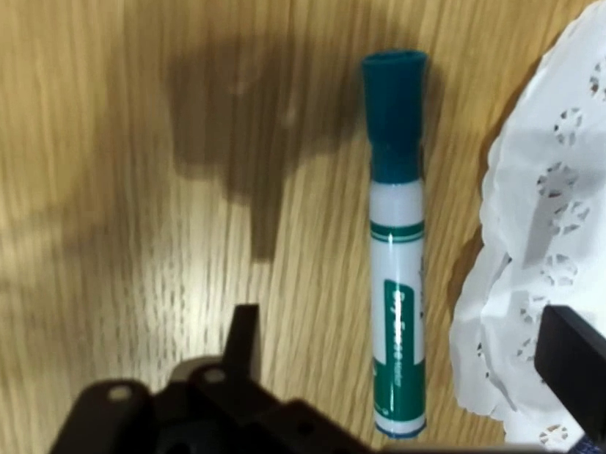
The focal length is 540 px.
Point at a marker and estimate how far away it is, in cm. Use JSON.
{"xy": [392, 68], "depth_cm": 13.9}
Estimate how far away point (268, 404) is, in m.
0.102
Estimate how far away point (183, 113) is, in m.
0.151
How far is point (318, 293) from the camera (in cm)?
18.1
